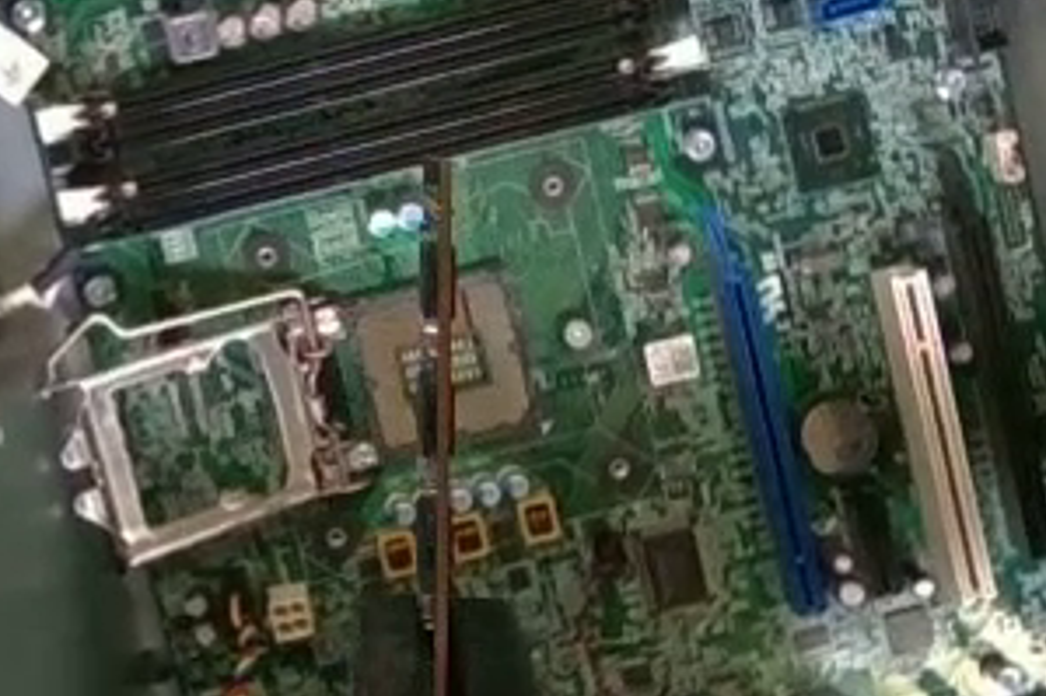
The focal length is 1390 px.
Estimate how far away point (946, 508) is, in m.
0.346
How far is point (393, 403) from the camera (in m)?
0.352
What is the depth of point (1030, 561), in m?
0.361
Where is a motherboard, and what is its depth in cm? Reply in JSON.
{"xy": [771, 480], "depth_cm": 35.0}
